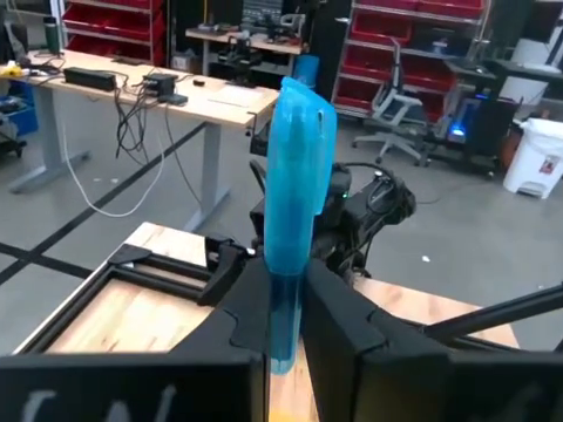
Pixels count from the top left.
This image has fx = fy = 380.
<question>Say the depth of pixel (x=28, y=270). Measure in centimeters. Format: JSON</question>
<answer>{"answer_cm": 182.9}</answer>
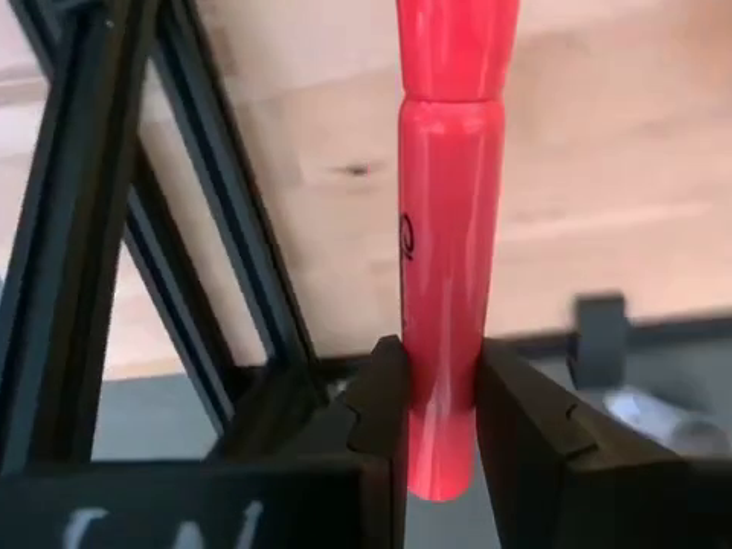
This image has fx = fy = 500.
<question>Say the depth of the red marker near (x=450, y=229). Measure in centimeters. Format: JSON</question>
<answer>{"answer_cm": 7.9}</answer>
